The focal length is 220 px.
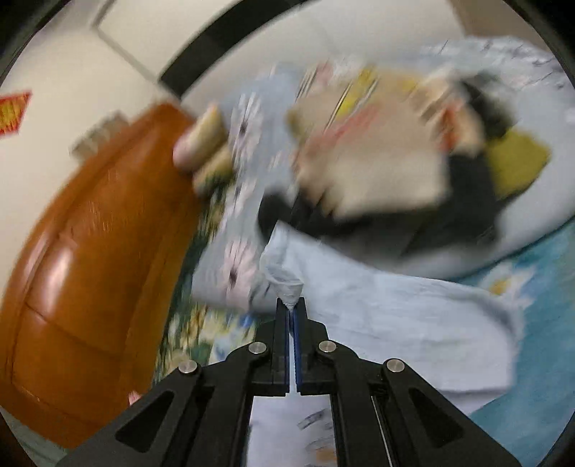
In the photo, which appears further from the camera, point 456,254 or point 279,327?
point 456,254

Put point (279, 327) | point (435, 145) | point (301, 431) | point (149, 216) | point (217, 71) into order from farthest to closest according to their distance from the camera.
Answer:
1. point (217, 71)
2. point (149, 216)
3. point (301, 431)
4. point (435, 145)
5. point (279, 327)

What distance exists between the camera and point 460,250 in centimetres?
22.0

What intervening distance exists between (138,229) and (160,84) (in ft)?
3.87

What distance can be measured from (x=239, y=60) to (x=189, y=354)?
1559mm

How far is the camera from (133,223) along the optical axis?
0.70 metres

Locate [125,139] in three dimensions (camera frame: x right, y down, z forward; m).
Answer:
(-0.745, -0.493, 0.729)

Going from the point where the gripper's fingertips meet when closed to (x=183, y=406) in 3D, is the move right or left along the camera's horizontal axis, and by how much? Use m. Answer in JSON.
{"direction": "left", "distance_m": 0.031}

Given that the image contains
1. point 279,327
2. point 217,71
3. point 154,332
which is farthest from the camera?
point 217,71

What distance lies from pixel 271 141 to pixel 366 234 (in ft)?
1.53

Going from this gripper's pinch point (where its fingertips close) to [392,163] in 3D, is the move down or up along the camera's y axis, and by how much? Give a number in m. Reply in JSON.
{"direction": "up", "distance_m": 0.134}

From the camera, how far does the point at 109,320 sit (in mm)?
519

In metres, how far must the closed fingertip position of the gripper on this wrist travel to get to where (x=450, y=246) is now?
0.23

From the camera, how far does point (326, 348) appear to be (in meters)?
0.07

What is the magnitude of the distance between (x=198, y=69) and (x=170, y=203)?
98.9 cm

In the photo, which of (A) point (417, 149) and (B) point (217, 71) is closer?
(A) point (417, 149)

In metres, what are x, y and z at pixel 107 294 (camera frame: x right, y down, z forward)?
(-0.598, 0.159, 0.543)

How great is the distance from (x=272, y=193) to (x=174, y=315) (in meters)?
0.54

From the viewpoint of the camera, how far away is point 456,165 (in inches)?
7.73

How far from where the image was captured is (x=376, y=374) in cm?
6.3

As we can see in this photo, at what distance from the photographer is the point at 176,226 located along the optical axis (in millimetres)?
868

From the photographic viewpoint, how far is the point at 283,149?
585 mm

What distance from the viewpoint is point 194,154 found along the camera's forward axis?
841 mm

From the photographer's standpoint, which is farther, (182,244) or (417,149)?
(182,244)

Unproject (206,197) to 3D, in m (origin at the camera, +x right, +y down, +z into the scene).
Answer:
(-0.391, -0.239, 1.015)

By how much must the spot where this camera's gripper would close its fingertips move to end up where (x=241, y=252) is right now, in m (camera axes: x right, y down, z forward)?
(-0.099, -0.023, 0.347)

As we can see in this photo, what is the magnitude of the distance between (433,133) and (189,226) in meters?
0.95
